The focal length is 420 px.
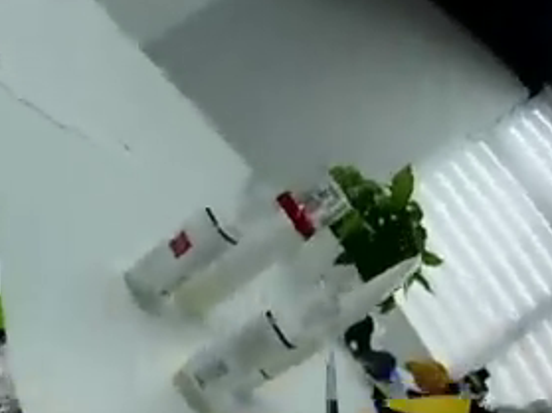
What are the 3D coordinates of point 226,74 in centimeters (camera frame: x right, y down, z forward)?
(-39.1, -102.5, 312.4)

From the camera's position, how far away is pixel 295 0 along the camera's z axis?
318.8 cm

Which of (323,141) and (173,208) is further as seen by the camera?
(323,141)

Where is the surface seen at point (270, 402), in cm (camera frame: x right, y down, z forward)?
(-0.8, 18.6, 37.1)

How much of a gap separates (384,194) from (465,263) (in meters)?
1.609

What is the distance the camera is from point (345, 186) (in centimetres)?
108.0

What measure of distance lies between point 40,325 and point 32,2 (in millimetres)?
446

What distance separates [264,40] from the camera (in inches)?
123.39

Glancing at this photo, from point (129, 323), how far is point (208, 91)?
9.964ft

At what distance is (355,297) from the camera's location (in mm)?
316

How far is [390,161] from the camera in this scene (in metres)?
2.623

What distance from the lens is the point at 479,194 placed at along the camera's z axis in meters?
2.410

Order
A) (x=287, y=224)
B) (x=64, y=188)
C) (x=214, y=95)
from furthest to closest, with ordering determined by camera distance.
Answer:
1. (x=214, y=95)
2. (x=287, y=224)
3. (x=64, y=188)

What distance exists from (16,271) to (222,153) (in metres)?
0.909

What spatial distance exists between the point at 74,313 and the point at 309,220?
0.650ft

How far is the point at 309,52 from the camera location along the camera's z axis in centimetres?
300.6

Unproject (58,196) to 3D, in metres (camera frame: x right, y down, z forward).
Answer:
(-0.155, -0.010, 0.271)

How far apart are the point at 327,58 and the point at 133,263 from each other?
2.916 metres

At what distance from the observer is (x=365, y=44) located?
115.04 inches

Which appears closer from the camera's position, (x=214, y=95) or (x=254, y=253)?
(x=254, y=253)

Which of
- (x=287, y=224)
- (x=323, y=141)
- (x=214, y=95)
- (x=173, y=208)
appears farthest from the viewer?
(x=214, y=95)

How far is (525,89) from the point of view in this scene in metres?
2.500

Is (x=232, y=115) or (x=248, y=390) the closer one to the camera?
(x=248, y=390)
